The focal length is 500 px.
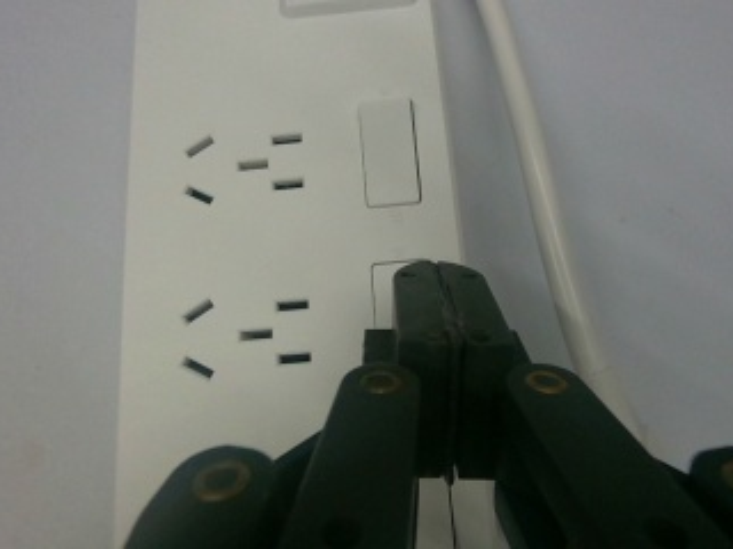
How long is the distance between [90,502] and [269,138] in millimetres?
111

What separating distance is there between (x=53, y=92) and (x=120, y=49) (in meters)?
0.027

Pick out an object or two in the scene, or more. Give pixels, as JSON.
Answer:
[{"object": "rocker switch", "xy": [392, 284]}]

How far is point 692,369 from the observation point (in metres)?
0.131

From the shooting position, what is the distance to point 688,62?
150 mm

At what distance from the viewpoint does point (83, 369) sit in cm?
14.9

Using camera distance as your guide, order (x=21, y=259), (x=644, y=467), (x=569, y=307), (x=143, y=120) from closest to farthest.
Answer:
(x=644, y=467) → (x=569, y=307) → (x=143, y=120) → (x=21, y=259)

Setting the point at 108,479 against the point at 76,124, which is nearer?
the point at 108,479

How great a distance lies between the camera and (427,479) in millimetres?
87

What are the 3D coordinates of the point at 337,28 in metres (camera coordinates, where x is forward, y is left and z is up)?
(0.137, 0.008, 0.068)

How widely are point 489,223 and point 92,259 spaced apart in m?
0.121

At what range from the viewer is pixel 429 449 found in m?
0.078

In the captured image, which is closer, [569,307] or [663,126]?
[569,307]

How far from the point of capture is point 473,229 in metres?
0.145

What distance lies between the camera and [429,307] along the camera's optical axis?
0.273 ft

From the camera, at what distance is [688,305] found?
0.441ft

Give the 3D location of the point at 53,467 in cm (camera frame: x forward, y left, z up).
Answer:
(14.4, 8.8, -5.5)

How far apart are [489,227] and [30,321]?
140mm
